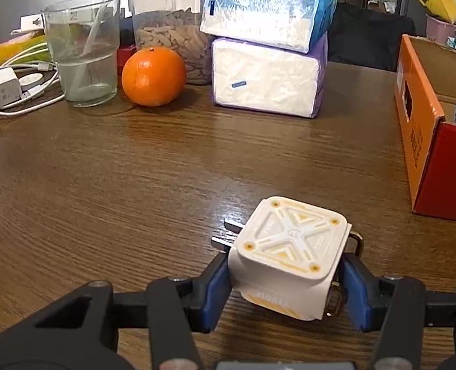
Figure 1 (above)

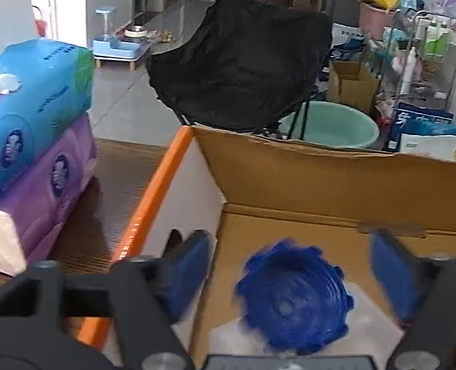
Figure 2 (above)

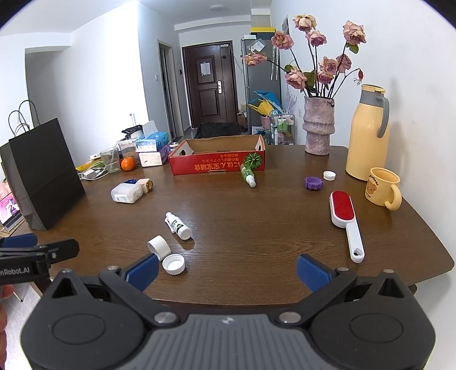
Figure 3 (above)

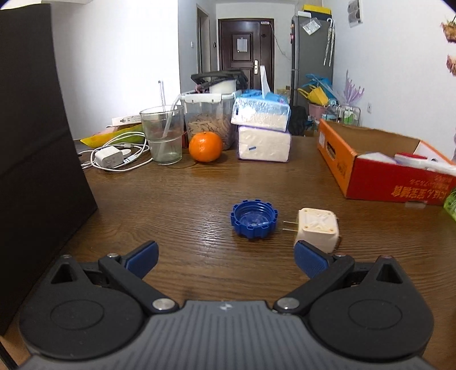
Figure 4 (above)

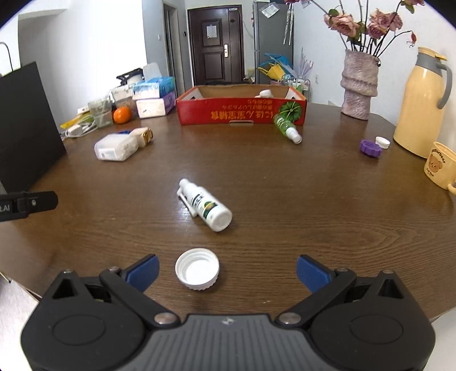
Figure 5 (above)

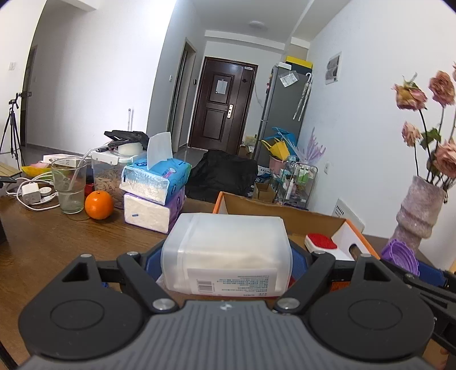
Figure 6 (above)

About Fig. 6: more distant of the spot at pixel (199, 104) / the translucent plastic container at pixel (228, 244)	spot at pixel (199, 104)
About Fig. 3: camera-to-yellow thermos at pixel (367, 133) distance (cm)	52
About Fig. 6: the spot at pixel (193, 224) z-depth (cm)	13
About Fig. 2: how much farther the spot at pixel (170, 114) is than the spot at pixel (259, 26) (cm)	67
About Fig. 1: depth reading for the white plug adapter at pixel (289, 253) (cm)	13
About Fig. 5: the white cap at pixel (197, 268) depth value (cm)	19
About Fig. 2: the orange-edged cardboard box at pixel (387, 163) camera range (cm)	29
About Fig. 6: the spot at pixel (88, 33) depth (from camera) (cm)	197
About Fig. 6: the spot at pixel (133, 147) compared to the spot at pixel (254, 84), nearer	spot at pixel (133, 147)
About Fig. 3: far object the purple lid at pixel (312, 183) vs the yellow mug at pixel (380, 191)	purple lid
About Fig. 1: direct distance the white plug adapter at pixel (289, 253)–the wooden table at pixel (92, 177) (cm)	18
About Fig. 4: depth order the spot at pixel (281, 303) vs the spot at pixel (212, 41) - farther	spot at pixel (212, 41)
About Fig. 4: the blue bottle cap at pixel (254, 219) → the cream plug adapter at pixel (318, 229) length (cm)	8
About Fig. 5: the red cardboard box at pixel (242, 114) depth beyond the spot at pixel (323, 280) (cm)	40
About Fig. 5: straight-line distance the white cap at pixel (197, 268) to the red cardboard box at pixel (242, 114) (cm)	42
